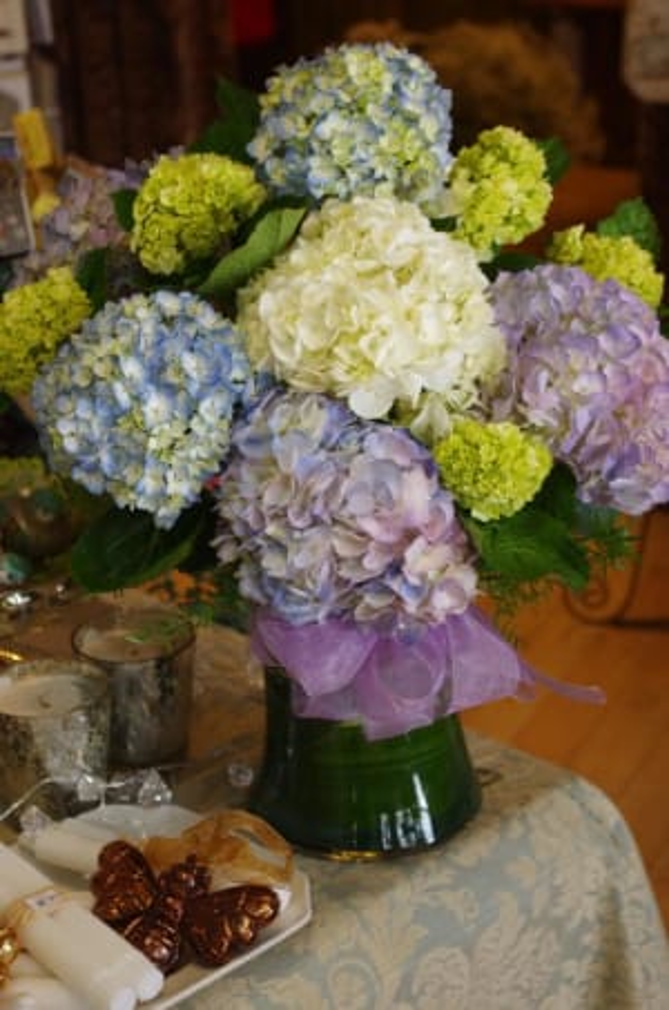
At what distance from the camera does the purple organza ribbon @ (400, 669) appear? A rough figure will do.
59 in
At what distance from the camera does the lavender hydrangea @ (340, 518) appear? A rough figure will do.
56 in
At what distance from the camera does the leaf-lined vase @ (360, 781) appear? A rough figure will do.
61 in
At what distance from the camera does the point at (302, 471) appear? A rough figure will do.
56 in
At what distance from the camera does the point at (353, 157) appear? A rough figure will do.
59 in
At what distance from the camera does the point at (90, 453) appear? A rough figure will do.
57 in
